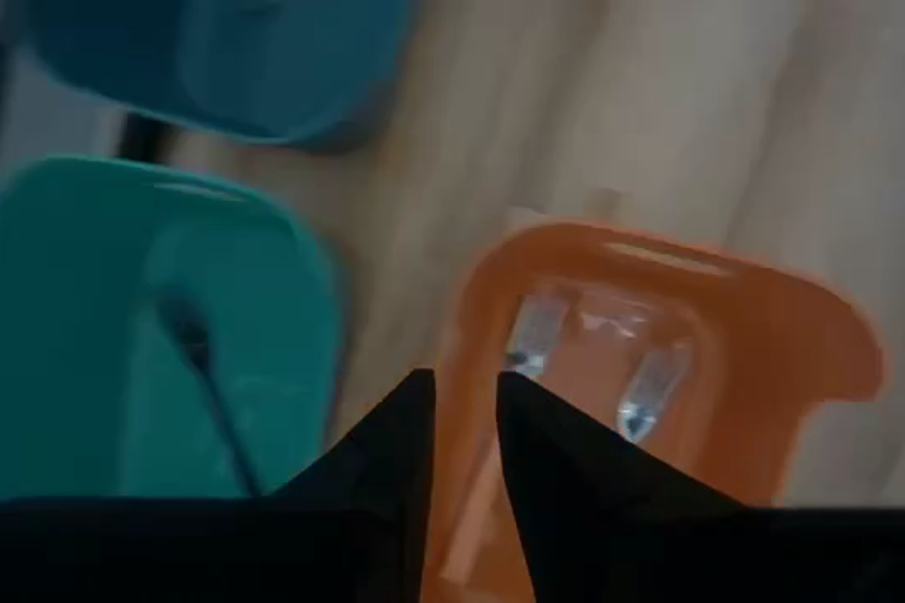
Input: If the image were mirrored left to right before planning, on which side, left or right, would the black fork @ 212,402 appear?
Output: right
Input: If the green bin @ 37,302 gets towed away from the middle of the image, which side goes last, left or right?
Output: right
